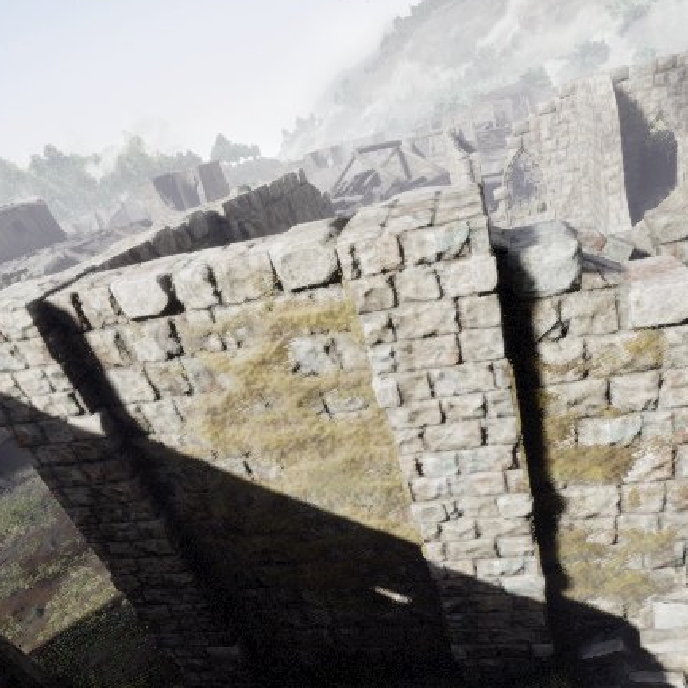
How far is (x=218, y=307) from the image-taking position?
5.41m

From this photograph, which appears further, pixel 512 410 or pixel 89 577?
pixel 89 577

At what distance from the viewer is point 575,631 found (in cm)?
644

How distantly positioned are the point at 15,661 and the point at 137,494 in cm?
572

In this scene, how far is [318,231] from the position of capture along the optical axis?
5.00m

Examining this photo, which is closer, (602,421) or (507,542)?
(602,421)

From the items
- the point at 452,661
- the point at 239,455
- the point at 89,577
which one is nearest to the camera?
the point at 239,455

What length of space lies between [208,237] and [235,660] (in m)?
7.20

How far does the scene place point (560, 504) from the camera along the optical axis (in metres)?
5.63

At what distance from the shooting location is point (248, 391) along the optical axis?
18.9 feet

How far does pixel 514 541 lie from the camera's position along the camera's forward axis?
18.3 ft

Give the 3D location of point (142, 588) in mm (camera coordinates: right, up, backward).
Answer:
(-2919, -3592, -7448)

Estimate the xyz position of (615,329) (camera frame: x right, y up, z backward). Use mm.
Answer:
(2582, 130, -4629)

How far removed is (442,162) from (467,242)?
46.0 m

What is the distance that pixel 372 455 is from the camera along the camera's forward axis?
5.78 m

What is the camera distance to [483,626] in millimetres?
6326

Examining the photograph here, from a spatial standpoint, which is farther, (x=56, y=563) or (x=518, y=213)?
(x=518, y=213)

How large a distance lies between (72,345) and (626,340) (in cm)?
589

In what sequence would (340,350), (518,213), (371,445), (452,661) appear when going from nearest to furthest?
(340,350) < (371,445) < (452,661) < (518,213)

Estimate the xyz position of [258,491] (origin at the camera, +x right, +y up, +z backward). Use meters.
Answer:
(-1.07, -1.89, -6.43)

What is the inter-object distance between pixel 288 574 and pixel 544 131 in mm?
20515

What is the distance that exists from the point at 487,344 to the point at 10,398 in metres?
5.46

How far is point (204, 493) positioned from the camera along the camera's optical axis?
22.0 ft
